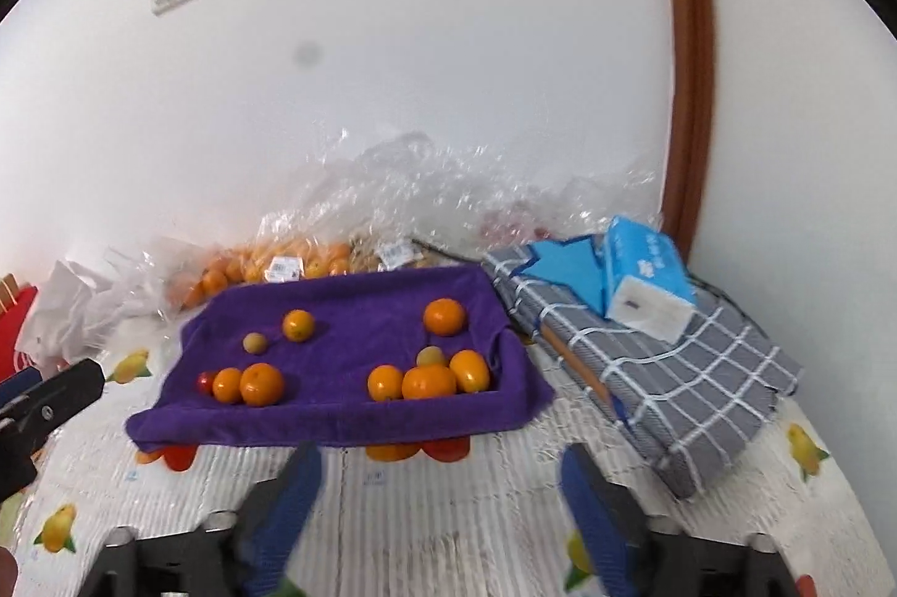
Question: How far is the purple towel @ (336,414) to the blue tissue pack @ (644,284)?
Answer: Around 29.8 cm.

Question: Can the hand, opened 10 cm, get around the single orange @ (445,316)? True or false?
Answer: True.

